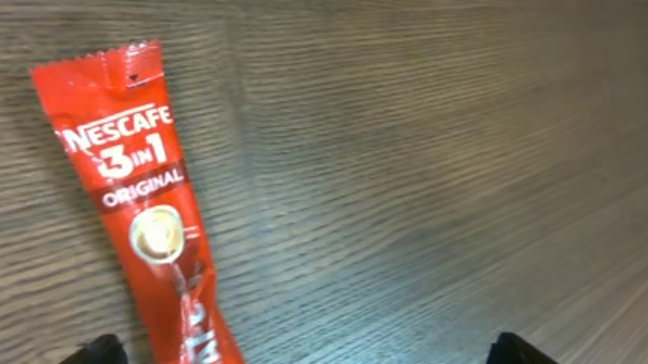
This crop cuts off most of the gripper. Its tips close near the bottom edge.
From where the fingers are now, what move reaches the red sachet at (102, 91)? Give all three directions. Round it. -> Left 0.06 metres, up 0.04 metres and forward 0.06 metres.
